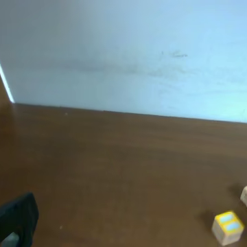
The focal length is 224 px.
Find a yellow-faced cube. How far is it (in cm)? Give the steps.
Position in the image: (228, 227)
Edge pixels: (215, 235), (240, 220)
Size in the image = √((240 − 215)² + (235 − 220)²) = 29 px
Actual size ≈ 4.3 cm
Depth = focal length × actual size ÷ size in the image = 224 × 4.3 ÷ 29 = 33.2 cm
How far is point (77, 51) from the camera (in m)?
0.591
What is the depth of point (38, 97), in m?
0.688
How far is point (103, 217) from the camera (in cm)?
35.8
